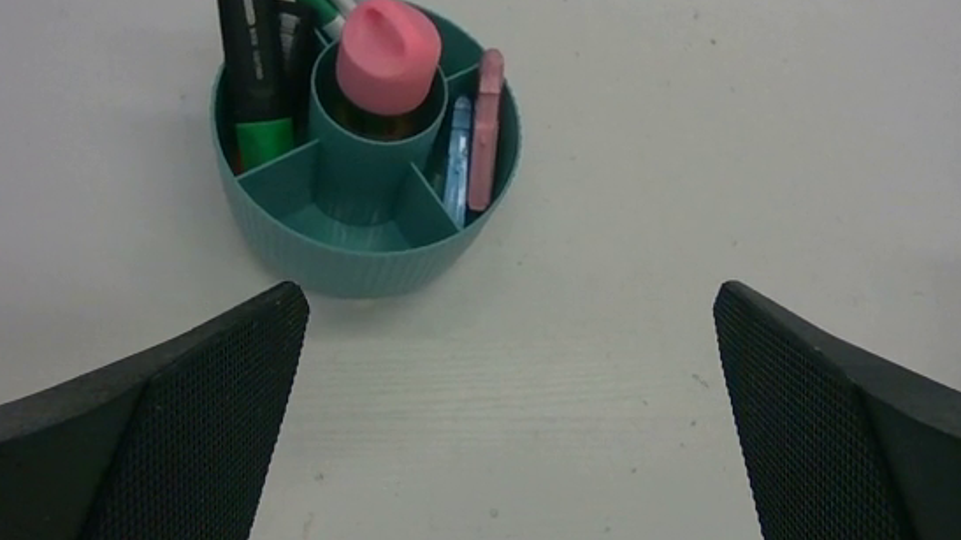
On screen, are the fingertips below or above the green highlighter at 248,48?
Below
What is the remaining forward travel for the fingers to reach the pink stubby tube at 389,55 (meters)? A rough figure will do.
Approximately 0.15 meters
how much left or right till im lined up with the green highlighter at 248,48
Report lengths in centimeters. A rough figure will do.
Left by 12 centimeters
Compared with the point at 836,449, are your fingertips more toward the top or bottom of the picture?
Top
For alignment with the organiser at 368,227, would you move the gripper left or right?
Left
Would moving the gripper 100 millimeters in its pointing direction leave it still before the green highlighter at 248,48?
Yes
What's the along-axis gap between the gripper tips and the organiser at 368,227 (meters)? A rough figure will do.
Approximately 0.16 meters
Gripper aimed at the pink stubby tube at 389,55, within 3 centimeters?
No
